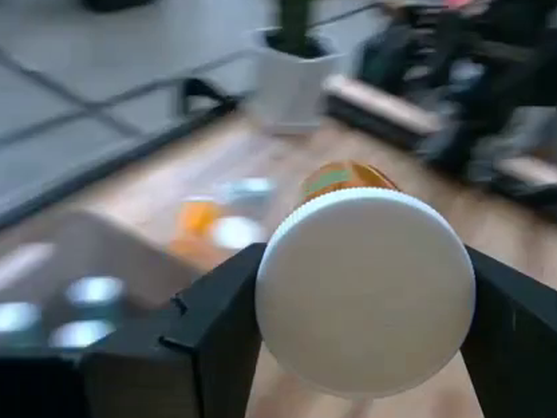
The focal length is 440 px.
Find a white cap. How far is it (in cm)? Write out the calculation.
Location: (363, 296)
Endpoints: (273, 233), (459, 346)
Apparent size = √((459 - 273)² + (346 - 233)²) = 218 px
Physical size ≈ 4.4 cm
Distance = focal length · physical size / apparent size = 440 · 4.4 / 218 = 8.9 cm
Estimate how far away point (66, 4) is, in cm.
318.4
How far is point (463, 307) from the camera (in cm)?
8.7
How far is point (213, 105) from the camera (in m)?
0.74
